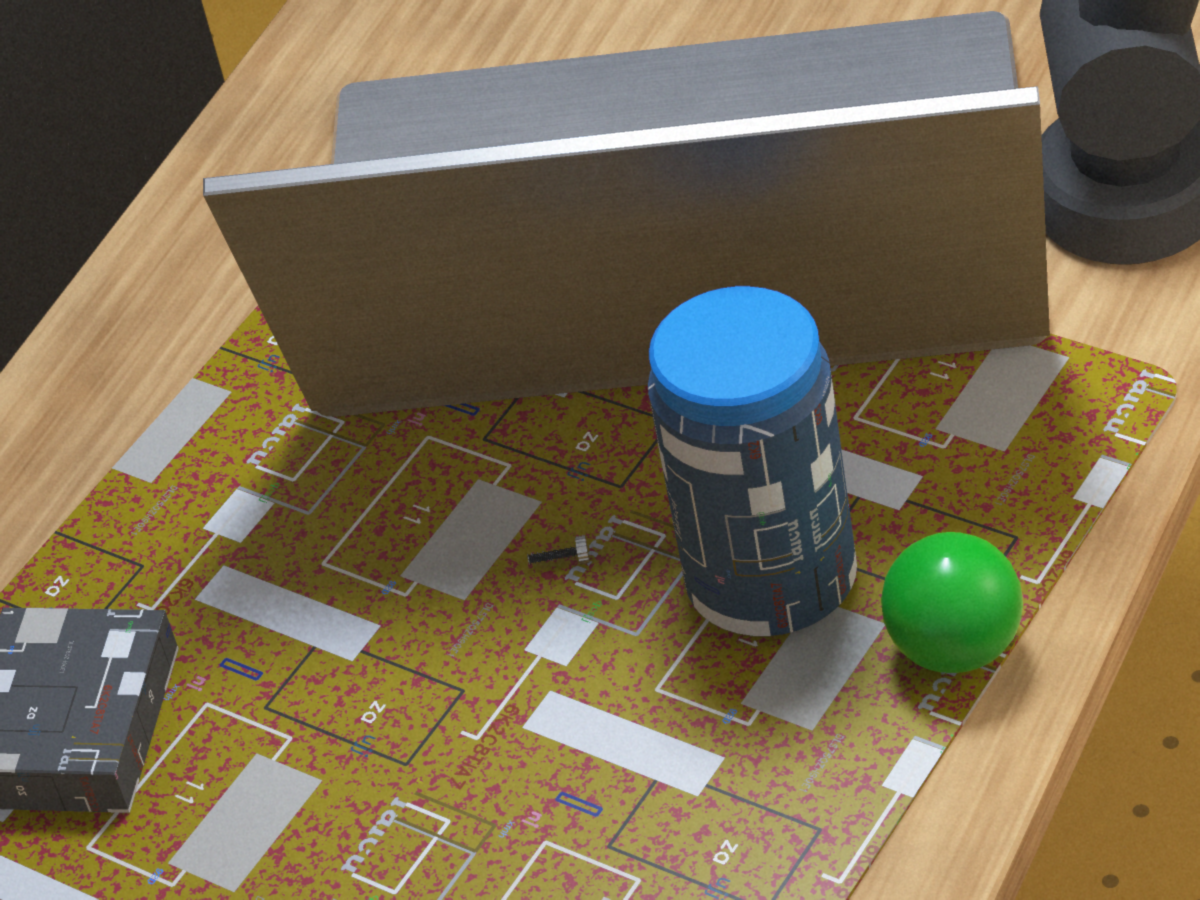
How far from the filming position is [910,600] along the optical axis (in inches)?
53.93

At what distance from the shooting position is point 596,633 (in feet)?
4.742

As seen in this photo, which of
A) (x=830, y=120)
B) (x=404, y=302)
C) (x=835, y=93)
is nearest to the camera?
(x=830, y=120)

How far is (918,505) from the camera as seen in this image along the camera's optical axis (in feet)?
4.821

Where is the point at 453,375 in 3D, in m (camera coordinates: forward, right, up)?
(1.526, -0.065, 0.033)

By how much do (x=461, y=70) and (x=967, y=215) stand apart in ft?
1.214

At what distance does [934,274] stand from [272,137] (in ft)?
1.308

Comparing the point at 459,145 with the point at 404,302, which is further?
the point at 459,145

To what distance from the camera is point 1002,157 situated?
4.501 feet

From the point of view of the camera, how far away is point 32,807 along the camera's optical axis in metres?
1.420

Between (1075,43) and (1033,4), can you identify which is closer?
(1075,43)

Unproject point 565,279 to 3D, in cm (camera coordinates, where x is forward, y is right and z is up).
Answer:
(144.9, -1.4, 7.1)

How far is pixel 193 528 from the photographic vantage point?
152.3cm

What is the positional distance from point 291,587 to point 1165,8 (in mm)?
448

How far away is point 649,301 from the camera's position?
1.471 meters

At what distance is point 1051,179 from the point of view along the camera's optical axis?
1552 millimetres

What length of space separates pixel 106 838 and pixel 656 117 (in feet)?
1.514

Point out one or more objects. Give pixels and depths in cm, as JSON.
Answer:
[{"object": "box", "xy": [79, 704], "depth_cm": 142.4}, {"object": "ball", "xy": [952, 602], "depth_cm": 136.3}]
